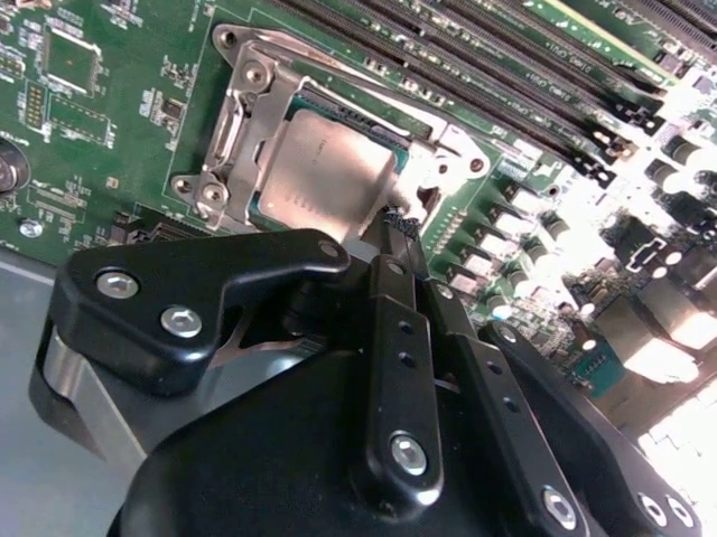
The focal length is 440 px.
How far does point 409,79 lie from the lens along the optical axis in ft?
0.472

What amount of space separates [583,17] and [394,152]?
0.069m

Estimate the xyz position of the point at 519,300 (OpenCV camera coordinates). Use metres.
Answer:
(0.071, 0.015, 0.195)

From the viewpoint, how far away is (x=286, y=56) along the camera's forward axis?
0.459ft

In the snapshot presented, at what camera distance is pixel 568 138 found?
6.00 inches

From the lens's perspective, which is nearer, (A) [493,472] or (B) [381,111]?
(A) [493,472]

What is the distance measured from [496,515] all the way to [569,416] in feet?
0.126

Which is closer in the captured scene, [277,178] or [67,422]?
[67,422]

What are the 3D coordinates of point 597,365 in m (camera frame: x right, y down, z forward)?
(0.114, 0.047, 0.209)

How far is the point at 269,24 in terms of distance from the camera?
0.137 meters

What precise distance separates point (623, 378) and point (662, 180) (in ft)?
0.313

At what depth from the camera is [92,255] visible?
7.7 cm

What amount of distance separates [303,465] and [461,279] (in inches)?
5.12

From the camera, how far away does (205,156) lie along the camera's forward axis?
0.162 meters

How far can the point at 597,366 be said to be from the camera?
210mm

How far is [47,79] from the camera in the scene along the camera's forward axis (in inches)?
5.84

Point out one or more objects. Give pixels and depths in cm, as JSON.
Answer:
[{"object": "motherboard", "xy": [102, 134], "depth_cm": 15.8}, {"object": "cpu cover", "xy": [241, 124], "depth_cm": 15.0}]
